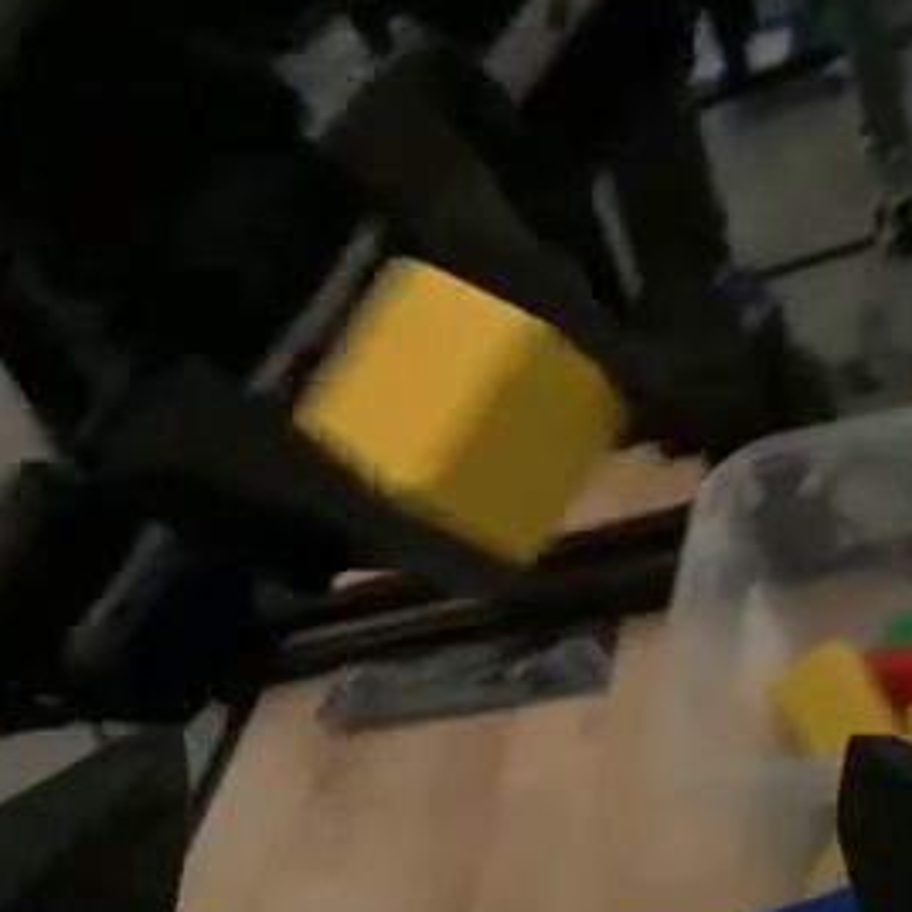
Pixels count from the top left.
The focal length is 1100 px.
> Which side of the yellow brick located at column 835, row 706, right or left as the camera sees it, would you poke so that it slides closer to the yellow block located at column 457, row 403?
Right
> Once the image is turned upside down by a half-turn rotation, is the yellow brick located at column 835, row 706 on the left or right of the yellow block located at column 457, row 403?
Left
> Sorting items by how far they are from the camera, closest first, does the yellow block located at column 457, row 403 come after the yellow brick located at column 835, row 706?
No
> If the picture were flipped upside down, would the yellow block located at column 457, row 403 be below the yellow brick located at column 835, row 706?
Yes
